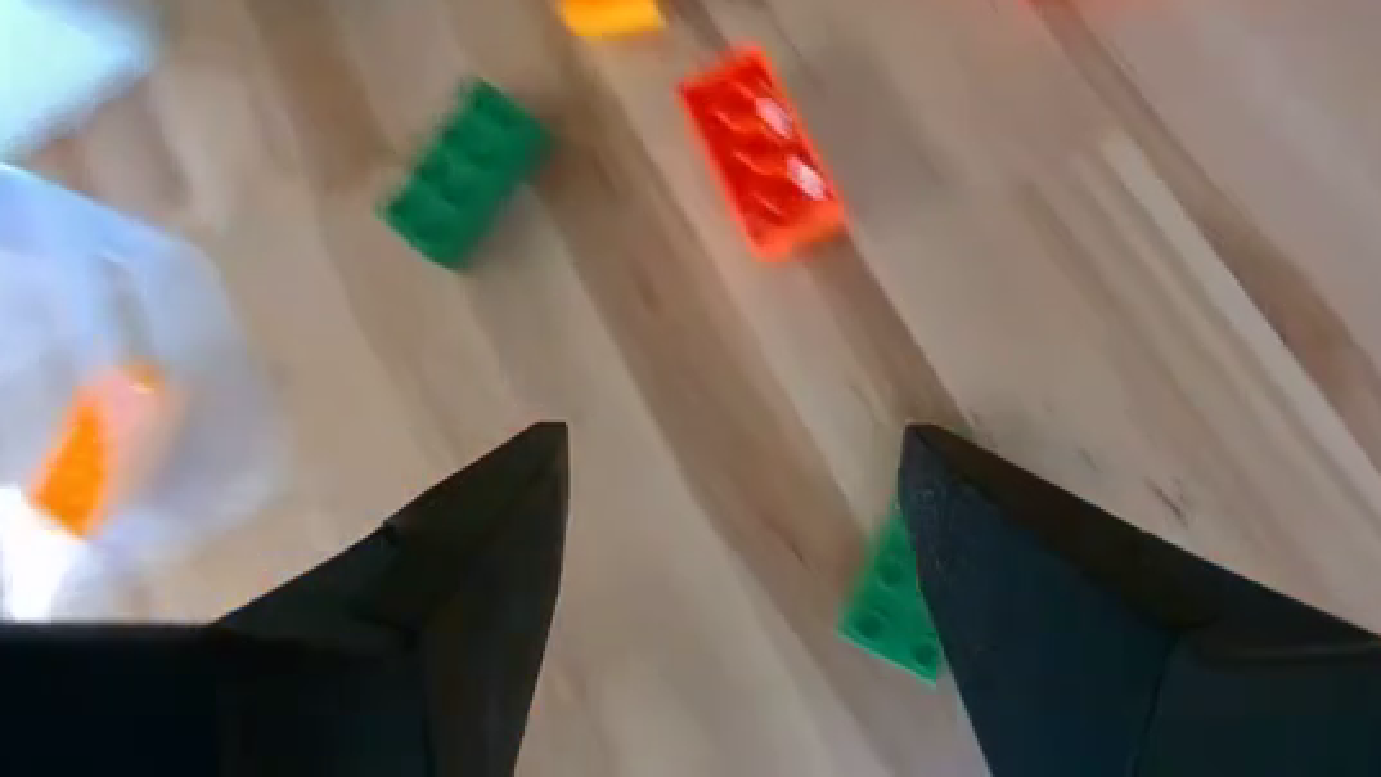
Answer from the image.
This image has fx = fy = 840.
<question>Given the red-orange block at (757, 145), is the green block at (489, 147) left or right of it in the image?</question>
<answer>left</answer>
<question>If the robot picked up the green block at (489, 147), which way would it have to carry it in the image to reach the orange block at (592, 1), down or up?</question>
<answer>up</answer>
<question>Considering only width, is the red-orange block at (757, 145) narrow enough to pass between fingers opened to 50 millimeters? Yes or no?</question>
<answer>yes</answer>
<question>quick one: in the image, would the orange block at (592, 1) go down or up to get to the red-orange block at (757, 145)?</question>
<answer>down</answer>
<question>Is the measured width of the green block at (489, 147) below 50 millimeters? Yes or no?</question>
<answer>yes</answer>
